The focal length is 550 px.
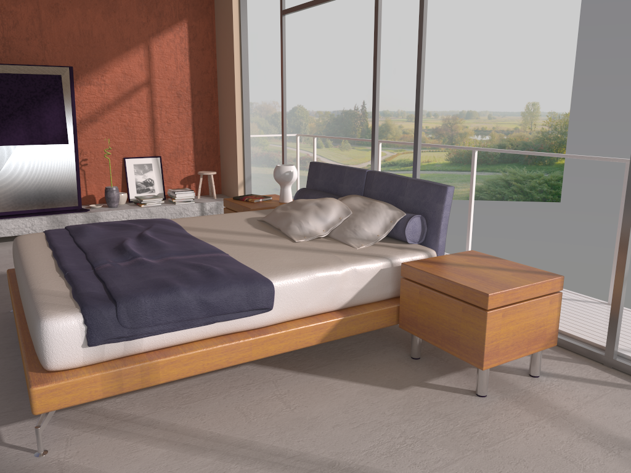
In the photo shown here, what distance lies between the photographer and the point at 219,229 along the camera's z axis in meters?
3.88

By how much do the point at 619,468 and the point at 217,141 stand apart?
614cm

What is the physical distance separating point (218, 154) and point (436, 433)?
18.5 ft

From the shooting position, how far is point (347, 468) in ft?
7.15

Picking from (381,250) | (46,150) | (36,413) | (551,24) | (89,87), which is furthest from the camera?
(551,24)

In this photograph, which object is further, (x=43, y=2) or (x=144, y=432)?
(x=43, y=2)

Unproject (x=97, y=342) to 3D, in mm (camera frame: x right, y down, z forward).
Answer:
(-925, 447, 2313)

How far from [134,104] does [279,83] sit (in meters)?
17.3

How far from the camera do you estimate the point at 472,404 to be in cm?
266

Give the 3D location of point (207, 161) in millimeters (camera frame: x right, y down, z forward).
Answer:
(-1439, -1010, 7312)

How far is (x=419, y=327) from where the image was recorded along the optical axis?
2978mm

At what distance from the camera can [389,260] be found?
3.14 metres

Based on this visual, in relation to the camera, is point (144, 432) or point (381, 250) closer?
point (144, 432)

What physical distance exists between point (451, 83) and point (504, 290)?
21238 millimetres

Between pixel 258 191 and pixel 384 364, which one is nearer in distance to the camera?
pixel 384 364

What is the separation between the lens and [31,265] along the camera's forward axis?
298cm

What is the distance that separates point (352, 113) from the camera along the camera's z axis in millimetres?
23106

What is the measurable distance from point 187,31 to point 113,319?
541cm

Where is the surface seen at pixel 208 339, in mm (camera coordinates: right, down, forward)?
(-521, 500, 2662)

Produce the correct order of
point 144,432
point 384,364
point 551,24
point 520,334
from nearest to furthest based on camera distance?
point 144,432 < point 520,334 < point 384,364 < point 551,24

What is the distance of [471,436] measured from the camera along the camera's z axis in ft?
7.86

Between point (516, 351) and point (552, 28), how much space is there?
22.1 metres

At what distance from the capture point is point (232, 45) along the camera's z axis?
21.7ft
